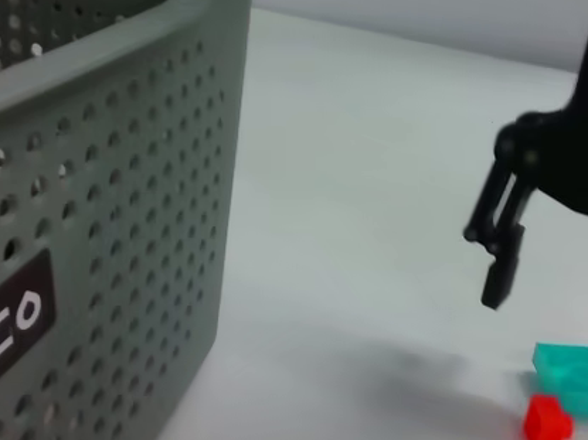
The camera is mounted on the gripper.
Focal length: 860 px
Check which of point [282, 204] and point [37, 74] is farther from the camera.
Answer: point [282, 204]
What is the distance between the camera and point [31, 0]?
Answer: 34.9 cm
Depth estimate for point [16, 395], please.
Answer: 19.3 cm
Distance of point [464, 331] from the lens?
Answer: 38.3 cm
